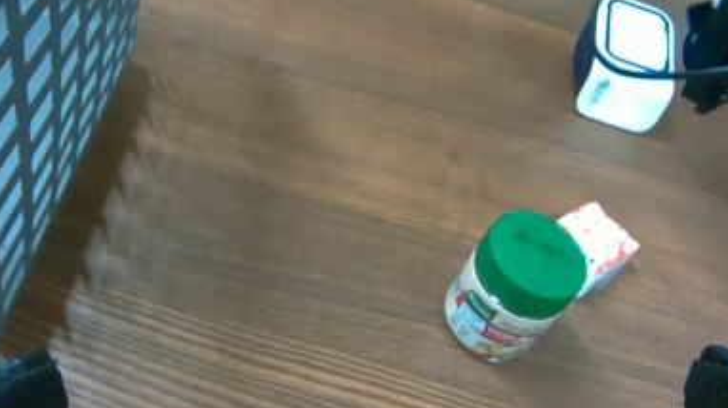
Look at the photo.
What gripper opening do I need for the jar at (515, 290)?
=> 6.3 cm.
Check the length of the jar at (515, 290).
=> 10.2 cm.
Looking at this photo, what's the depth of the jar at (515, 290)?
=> 36.3 cm.
